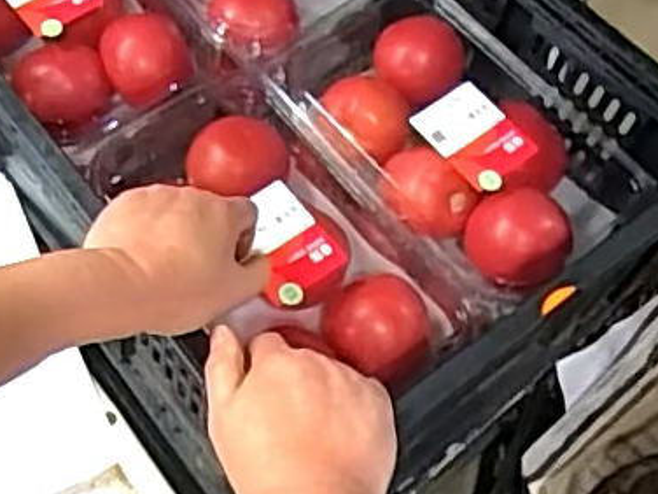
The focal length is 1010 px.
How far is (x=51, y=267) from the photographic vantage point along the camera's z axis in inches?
19.92

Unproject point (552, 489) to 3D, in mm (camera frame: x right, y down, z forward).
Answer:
(238, 258, 1134)

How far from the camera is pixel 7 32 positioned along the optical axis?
0.762 metres

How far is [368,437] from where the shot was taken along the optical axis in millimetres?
526

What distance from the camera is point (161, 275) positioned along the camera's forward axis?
0.540 meters

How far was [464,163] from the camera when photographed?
74.4 cm

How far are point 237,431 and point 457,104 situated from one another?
13.28 inches

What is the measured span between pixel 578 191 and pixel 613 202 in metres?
0.029

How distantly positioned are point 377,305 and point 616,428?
0.592 m

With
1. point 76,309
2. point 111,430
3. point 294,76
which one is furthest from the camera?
point 294,76

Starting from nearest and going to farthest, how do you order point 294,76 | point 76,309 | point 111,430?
1. point 76,309
2. point 111,430
3. point 294,76

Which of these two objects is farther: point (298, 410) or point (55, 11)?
point (55, 11)

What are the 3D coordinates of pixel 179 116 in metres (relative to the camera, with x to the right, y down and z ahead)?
(-0.115, -0.100, 0.762)

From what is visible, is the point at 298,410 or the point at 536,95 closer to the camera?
the point at 298,410

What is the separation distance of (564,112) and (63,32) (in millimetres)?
396

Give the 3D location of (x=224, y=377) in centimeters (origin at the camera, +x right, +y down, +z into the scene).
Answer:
(-5.6, 6.9, 54.1)

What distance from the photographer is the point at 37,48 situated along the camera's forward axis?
75.0 cm

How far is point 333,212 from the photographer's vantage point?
0.749 m

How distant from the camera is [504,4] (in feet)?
2.570

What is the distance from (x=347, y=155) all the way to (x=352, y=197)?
1.26 inches

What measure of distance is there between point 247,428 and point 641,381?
2.593ft

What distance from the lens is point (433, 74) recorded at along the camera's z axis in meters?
0.789
